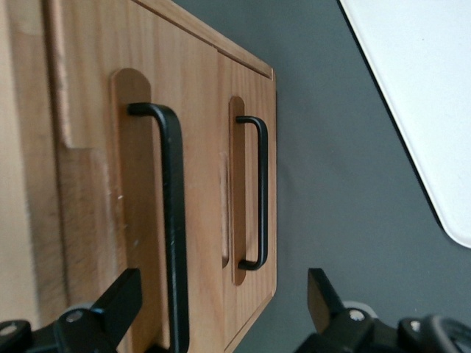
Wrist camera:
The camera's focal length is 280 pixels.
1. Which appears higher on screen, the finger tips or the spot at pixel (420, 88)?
the spot at pixel (420, 88)
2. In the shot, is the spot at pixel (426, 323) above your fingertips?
no
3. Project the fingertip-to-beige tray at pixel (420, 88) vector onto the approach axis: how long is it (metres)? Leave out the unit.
0.192
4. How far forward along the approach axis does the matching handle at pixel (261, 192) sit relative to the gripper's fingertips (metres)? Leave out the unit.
0.156
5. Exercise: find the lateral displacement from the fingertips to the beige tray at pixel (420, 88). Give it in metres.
0.220 to the right
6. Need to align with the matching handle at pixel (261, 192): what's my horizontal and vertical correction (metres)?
0.034 to the right, 0.017 up
